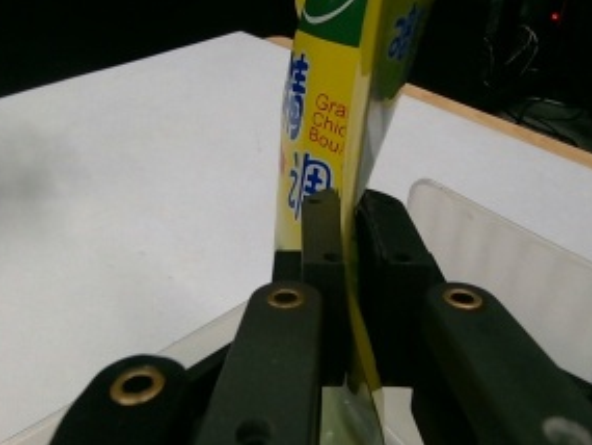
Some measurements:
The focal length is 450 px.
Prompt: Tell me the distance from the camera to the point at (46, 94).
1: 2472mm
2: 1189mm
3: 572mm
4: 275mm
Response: 3

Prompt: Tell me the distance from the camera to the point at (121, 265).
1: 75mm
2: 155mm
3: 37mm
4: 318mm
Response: 4

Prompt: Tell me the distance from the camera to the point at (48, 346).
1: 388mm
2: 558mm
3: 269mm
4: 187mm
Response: 3

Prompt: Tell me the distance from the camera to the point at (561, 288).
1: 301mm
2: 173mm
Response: 2

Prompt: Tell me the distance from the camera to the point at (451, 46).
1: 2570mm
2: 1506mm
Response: 2

